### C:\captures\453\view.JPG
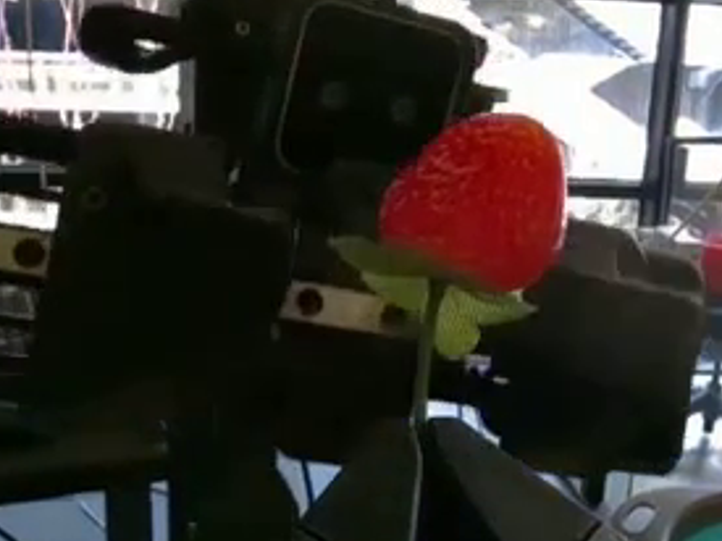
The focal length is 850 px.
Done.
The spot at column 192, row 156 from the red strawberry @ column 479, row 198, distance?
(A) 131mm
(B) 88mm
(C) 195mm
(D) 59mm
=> B
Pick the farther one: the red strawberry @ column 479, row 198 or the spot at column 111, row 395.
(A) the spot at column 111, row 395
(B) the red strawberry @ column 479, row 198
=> A
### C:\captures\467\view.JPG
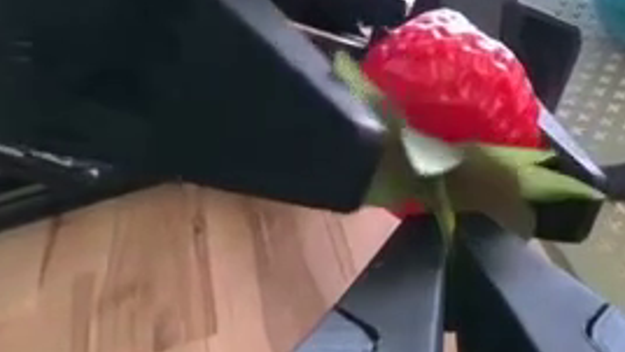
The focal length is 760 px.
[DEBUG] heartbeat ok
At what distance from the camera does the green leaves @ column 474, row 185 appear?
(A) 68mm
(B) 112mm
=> B
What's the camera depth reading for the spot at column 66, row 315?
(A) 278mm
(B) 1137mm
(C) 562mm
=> C
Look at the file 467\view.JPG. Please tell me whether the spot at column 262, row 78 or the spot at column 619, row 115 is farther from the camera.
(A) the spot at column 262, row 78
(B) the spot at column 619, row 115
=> B
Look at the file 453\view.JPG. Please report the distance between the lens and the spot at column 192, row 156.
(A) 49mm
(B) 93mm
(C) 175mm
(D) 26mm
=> C
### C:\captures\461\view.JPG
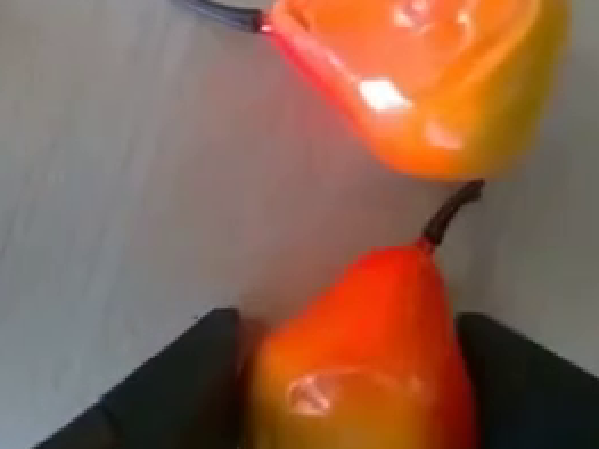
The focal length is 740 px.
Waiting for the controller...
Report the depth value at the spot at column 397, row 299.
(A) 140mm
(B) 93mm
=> B
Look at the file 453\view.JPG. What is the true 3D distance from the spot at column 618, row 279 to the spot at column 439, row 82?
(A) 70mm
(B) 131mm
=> A
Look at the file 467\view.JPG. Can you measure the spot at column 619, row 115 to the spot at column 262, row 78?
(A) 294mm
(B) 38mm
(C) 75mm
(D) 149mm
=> A
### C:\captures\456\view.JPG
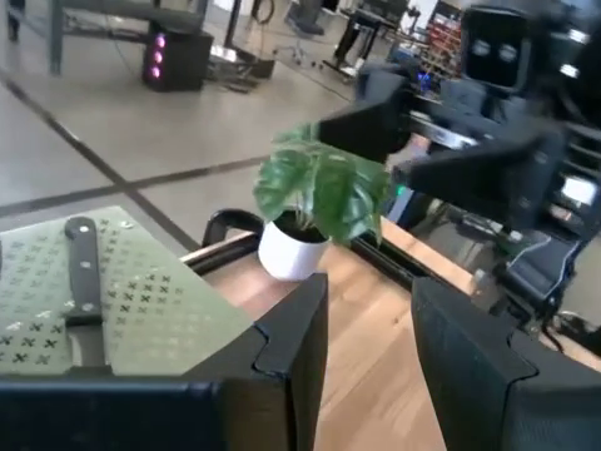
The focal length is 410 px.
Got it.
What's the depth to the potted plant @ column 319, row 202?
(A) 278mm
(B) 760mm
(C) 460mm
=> C
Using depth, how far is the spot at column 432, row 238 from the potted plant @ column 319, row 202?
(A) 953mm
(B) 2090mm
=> B
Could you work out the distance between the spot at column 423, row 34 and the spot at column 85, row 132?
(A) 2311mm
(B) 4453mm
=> B
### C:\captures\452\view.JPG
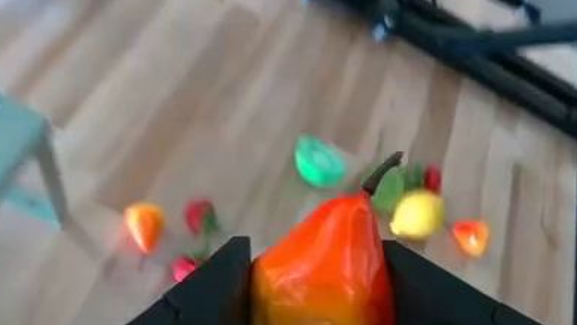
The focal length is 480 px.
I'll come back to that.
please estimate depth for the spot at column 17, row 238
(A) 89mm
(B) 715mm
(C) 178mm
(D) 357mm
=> D
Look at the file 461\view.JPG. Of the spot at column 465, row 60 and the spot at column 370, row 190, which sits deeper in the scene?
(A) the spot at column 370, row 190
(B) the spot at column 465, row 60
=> A
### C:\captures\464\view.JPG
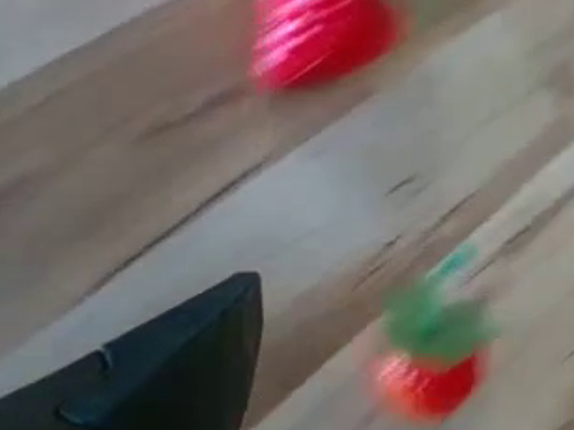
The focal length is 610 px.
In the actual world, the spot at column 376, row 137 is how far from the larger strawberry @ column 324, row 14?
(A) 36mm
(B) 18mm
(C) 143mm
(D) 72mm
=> A
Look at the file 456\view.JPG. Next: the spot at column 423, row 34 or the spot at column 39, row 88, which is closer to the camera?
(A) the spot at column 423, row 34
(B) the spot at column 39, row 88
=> B
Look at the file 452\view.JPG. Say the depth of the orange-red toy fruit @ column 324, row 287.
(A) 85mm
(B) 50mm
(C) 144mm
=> A
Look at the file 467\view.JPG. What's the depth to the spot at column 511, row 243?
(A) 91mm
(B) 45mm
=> A
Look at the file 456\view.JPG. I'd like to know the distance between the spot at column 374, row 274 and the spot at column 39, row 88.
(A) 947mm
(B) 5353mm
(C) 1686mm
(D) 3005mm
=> D
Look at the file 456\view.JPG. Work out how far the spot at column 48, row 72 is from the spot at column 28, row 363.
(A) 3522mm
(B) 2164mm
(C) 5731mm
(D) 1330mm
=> A
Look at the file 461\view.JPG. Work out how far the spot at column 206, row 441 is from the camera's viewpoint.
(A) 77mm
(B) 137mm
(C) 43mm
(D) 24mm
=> A
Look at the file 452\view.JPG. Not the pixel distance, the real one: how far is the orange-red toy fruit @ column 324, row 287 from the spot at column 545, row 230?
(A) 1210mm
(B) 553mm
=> B
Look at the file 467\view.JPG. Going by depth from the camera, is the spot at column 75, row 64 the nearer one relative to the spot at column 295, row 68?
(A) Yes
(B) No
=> B
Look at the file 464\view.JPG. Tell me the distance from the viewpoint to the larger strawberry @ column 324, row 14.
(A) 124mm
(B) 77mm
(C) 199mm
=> A
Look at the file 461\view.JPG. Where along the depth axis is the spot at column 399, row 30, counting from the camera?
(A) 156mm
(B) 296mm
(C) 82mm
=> C
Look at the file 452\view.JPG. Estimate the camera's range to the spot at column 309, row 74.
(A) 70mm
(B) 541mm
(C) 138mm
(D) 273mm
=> B
